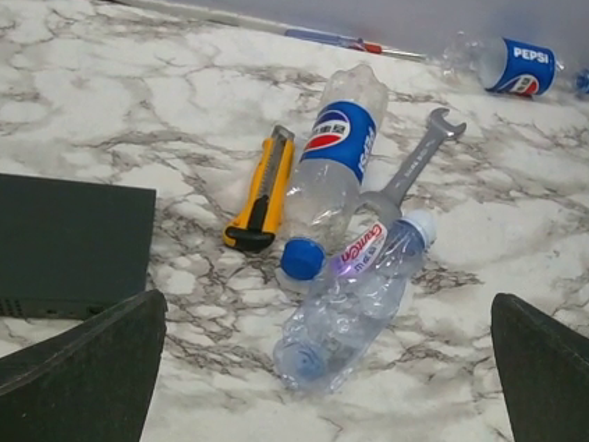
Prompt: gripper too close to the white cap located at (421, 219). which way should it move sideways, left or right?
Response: left

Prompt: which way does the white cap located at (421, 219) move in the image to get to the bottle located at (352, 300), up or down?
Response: down

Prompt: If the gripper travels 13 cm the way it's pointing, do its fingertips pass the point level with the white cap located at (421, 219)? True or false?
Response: false

